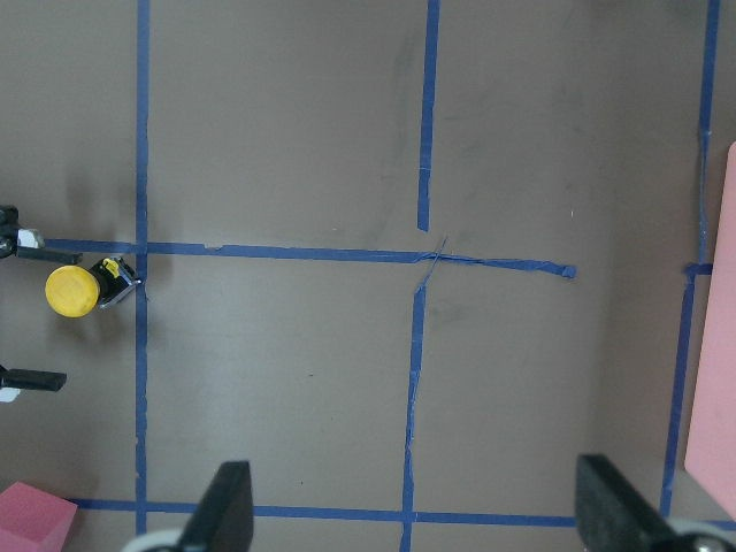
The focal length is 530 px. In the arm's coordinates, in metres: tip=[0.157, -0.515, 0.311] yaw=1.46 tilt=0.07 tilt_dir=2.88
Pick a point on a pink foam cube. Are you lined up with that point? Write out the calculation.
Pink foam cube: pixel (37, 518)
Where the gripper would land: (383, 330)
Error right in the image: about -0.298 m
Error up in the image: about -0.151 m
Image right, in the arm's axes = (cos(yaw), sin(yaw)) = (cos(1.46), sin(1.46)) = (0.111, 0.994)
Image up, in the arm's axes = (-sin(yaw), cos(yaw)) = (-0.994, 0.111)
Move = error right * image right + error up * image up = -0.298 * (0.111, 0.994) + (-0.151) * (-0.994, 0.111) = (0.117, -0.313) m
Target = tip + move = (0.157, -0.515) + (0.117, -0.313) = (0.274, -0.828) m
Length of the move = sqrt(0.117^2 + (-0.313)^2) = 0.334 m
Lined up (within 0.02 m)? 0.334 >= 0.02, so no
